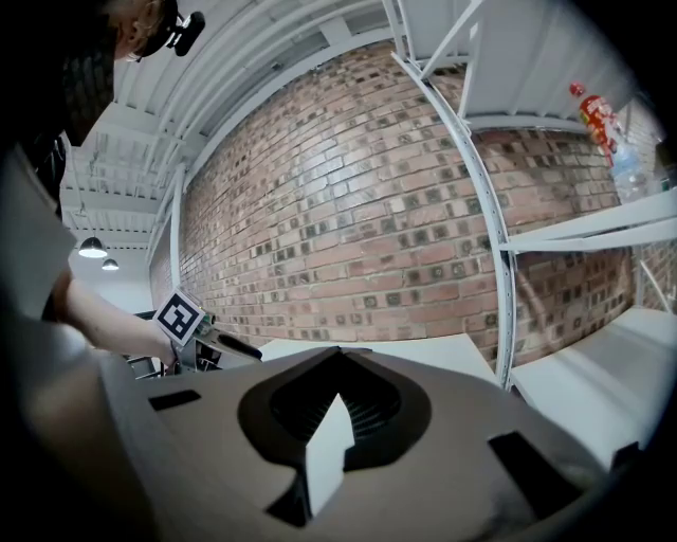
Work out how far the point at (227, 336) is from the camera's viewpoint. 26.6 cm
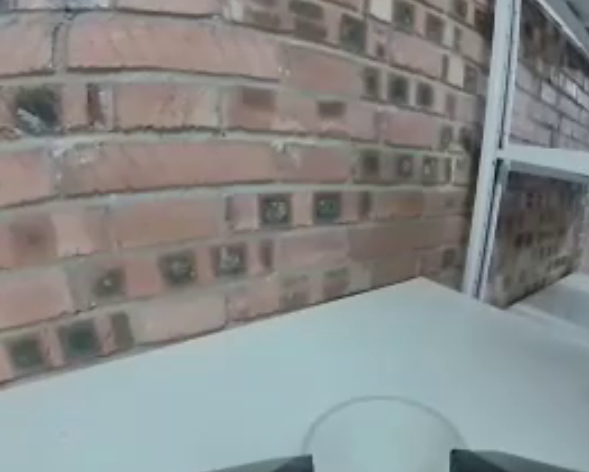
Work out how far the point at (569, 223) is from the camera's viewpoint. 102.0 cm
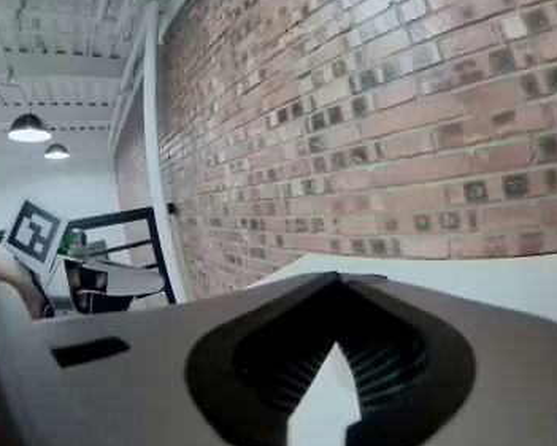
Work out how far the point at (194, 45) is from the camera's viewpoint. 116.8 cm
